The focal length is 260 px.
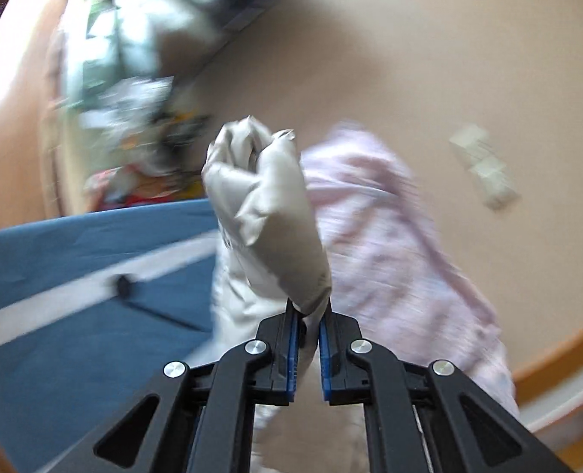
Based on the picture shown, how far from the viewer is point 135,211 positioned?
300 mm

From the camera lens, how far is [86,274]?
0.681 feet

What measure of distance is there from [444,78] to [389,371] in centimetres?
68.3

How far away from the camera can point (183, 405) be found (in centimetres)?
5.5

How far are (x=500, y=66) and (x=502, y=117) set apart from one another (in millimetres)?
149

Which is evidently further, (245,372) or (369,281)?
(369,281)

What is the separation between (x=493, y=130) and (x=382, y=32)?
1.257 feet

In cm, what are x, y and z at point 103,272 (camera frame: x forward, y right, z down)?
(22.7, -20.0, 3.9)

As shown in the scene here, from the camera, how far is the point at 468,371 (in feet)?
1.54

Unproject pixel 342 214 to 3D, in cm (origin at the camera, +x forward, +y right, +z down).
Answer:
(46.2, 9.1, -3.8)

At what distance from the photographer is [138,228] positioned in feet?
0.96

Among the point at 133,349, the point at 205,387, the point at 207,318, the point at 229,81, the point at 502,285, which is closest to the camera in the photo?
the point at 205,387

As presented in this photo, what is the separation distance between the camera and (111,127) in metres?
0.61

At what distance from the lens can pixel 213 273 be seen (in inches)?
14.35

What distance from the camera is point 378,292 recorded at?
0.45 m

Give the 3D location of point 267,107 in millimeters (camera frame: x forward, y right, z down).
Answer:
(690, -72, -366)

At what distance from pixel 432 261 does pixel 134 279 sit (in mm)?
518

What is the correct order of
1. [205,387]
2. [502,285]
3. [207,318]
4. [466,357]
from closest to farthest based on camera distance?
[205,387] < [207,318] < [466,357] < [502,285]

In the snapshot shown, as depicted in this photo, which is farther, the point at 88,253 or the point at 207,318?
the point at 207,318

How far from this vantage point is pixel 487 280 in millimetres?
513

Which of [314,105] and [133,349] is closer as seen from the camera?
[133,349]

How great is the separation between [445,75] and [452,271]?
469 millimetres

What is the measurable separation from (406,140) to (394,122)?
5.3cm
